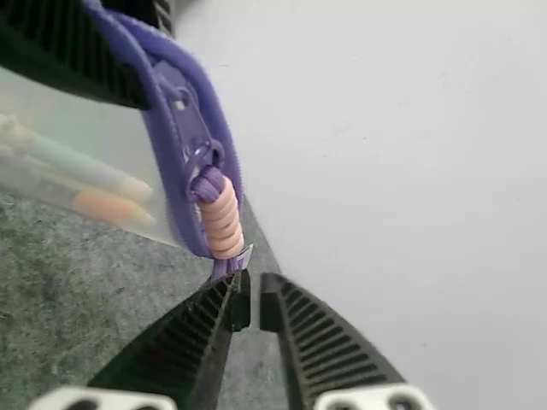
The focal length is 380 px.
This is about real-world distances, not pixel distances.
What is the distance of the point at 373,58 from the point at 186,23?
0.295 meters

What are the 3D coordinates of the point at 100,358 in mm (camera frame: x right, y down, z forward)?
(-127, 107, 270)

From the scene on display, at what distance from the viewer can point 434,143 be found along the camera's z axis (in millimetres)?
451

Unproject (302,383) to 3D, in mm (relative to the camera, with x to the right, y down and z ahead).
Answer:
(4, 34, 74)

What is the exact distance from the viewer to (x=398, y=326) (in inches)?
19.00

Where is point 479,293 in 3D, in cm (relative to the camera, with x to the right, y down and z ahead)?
(22.6, 10.1, 44.3)

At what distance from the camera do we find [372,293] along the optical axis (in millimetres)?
493

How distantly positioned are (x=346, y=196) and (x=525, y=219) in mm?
199

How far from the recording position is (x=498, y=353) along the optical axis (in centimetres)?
43.9

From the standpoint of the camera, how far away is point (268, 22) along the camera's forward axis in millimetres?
529

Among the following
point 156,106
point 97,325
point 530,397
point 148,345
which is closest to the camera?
point 148,345

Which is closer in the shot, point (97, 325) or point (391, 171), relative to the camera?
point (97, 325)

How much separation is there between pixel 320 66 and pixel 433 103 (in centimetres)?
15.0

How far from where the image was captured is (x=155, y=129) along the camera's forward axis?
117 mm

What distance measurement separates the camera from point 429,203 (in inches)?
18.01

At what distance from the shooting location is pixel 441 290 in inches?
18.08

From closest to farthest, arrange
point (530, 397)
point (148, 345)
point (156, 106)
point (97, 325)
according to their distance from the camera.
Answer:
point (148, 345) → point (156, 106) → point (97, 325) → point (530, 397)

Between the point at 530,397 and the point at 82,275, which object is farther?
the point at 530,397

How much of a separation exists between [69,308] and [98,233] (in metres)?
0.069

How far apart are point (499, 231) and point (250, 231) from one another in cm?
29.9

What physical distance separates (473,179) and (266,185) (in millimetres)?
262

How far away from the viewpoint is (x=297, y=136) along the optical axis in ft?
1.710
